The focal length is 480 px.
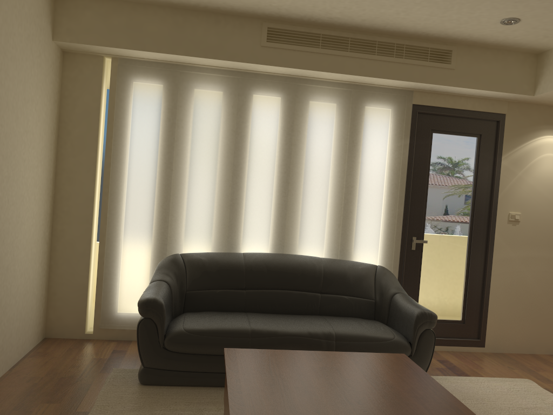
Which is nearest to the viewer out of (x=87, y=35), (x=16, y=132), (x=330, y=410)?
(x=330, y=410)

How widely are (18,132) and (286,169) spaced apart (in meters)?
2.27

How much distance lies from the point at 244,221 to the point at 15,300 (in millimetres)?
1996

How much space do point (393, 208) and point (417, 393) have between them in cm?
247

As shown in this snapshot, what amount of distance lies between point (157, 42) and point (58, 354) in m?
2.76

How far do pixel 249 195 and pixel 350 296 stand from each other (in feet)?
4.34

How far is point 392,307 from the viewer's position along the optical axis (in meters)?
4.19

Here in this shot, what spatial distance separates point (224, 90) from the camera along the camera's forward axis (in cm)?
449

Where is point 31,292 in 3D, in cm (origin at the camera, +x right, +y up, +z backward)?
(-202, -70, -395)

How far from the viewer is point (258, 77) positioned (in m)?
4.53

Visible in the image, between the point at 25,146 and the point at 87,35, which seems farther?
the point at 87,35

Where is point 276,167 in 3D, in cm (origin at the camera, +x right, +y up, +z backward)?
(0, 38, -458)

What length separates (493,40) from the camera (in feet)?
14.2

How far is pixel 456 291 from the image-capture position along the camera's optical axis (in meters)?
4.96

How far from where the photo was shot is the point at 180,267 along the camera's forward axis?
13.7 ft

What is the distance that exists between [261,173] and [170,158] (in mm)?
862

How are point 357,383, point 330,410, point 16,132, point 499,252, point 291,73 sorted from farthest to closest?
1. point 499,252
2. point 291,73
3. point 16,132
4. point 357,383
5. point 330,410

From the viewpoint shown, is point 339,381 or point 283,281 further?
point 283,281

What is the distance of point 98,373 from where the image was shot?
3.66 metres

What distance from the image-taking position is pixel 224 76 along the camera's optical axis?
448 cm

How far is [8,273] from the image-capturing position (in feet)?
11.3

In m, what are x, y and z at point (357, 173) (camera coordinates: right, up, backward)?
(0.79, 0.33, -4.69)
